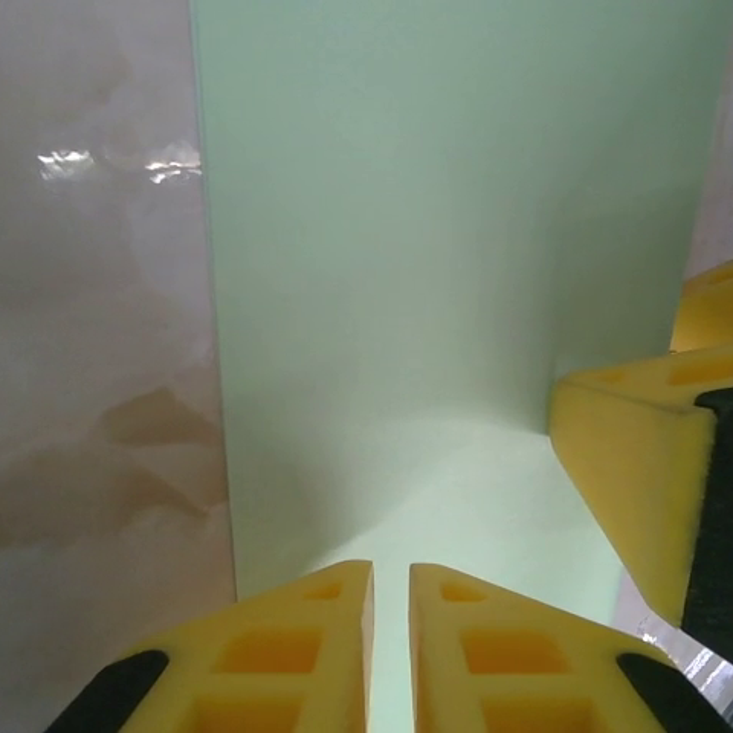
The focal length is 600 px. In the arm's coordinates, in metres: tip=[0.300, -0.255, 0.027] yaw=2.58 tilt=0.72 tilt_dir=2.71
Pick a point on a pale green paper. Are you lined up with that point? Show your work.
Pale green paper: pixel (454, 184)
Where the gripper would land, going straight down: (342, 548)
Error right in the picture ≈ 0.022 m
Error up in the picture ≈ 0.059 m
Picture right, in the arm's axes = (cos(yaw), sin(yaw)) = (cos(2.58), sin(2.58)) = (-0.846, 0.533)
Picture up, in the arm's axes = (-sin(yaw), cos(yaw)) = (-0.533, -0.846)
Move = error right * picture right + error up * picture up = 0.022 * (-0.846, 0.533) + 0.059 * (-0.533, -0.846) = (-0.050, -0.038) m
New position = tip + move = (0.300, -0.255) + (-0.050, -0.038) = (0.250, -0.293) m
Distance to move = sqrt((-0.050)^2 + (-0.038)^2) = 0.063 m
Lined up (within 0.02 m)? 0.063 >= 0.02, so no
